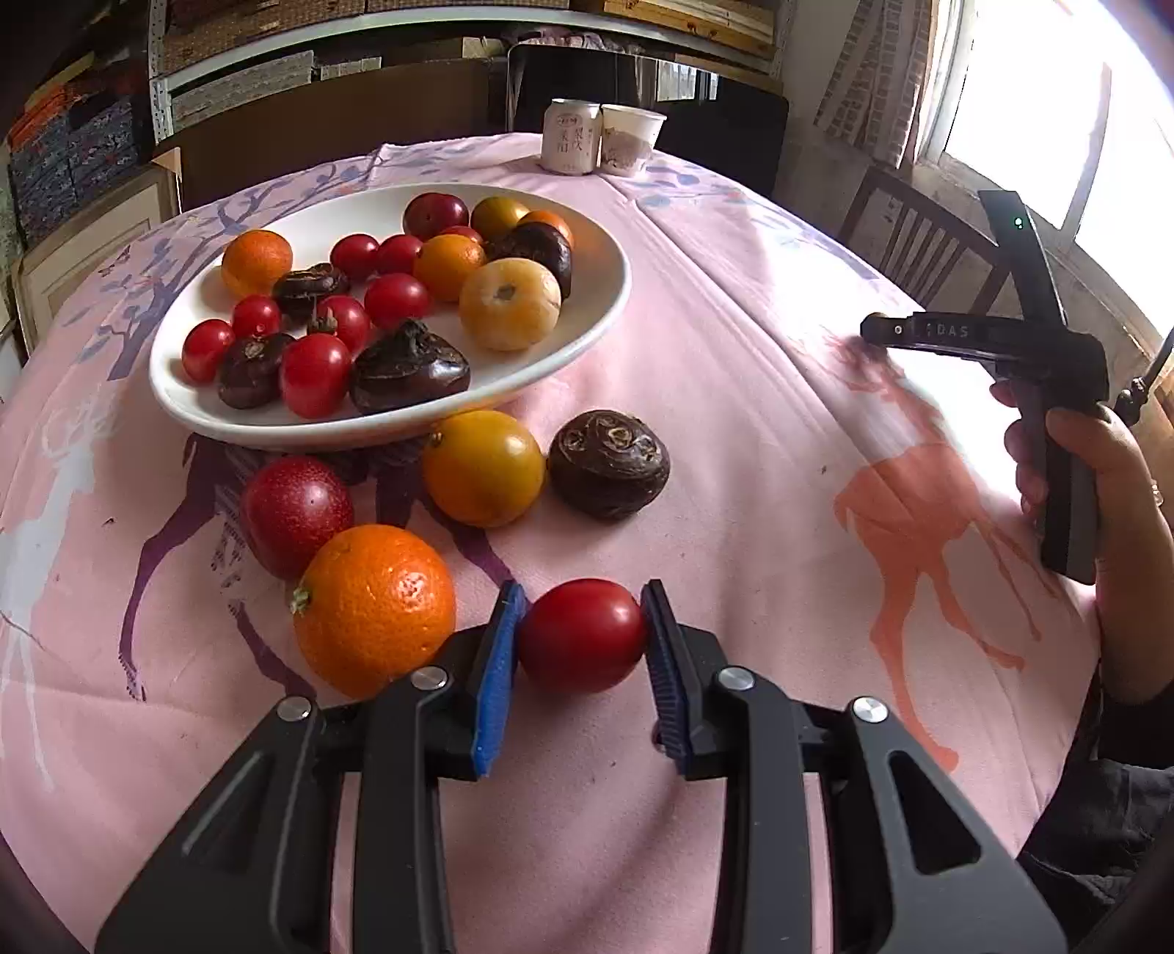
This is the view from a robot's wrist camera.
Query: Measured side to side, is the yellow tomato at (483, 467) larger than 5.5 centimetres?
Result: No.
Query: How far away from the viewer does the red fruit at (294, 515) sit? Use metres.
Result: 0.109 metres.
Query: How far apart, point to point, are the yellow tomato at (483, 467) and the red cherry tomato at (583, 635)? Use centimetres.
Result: 5.6 centimetres.
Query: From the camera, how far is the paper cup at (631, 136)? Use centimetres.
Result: 38.9 centimetres.
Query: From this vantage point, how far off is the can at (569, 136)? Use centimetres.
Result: 38.2 centimetres.
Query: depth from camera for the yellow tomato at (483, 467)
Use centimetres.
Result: 12.6 centimetres.
